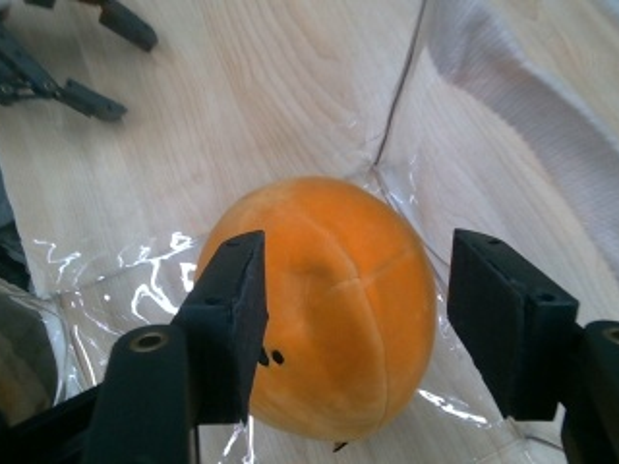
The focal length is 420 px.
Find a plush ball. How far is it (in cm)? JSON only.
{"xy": [349, 279], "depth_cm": 14.8}
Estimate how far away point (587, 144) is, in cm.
12.8
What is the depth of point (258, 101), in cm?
31.2
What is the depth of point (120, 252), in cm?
28.2
